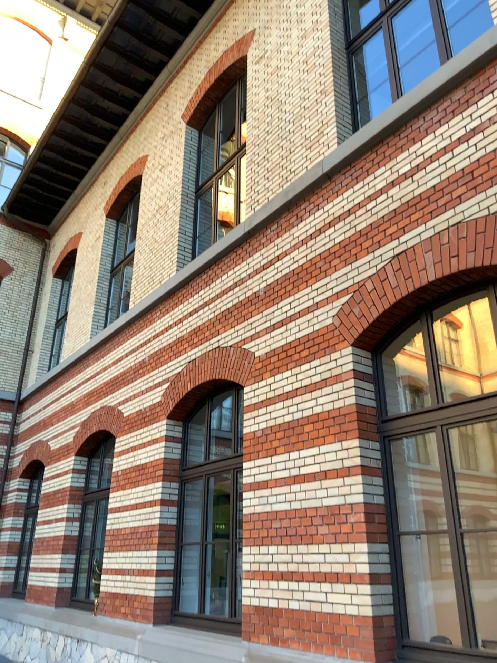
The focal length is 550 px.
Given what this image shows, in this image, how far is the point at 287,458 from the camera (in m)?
4.88

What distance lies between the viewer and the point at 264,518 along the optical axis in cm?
498

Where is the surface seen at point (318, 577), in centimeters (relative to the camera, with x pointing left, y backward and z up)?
(-56, -433, -199)

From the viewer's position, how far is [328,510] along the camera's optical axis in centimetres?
442

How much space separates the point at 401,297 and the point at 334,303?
715 mm

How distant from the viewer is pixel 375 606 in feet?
13.1

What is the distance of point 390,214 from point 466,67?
1.26 metres

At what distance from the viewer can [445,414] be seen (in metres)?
4.08

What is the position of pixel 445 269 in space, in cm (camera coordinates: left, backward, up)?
(-149, -414, 42)

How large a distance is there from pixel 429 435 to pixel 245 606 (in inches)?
90.2

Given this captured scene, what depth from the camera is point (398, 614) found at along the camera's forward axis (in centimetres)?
396

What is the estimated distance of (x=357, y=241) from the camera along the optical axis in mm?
4902

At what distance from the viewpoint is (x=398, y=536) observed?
412 centimetres

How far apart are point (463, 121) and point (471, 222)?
90cm

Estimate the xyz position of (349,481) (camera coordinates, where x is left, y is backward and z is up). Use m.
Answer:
(-0.81, -4.36, -1.25)

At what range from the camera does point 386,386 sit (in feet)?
15.2
